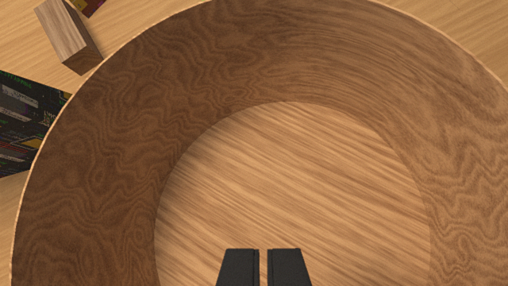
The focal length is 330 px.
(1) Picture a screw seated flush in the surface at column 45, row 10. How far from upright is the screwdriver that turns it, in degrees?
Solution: 0 deg
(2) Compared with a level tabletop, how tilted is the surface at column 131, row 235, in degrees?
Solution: 79 deg
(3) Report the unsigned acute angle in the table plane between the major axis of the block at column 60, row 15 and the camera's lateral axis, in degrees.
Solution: 56 deg
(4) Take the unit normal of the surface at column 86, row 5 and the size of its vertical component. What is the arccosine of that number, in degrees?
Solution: 90 deg
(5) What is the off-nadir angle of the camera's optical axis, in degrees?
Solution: 18 deg
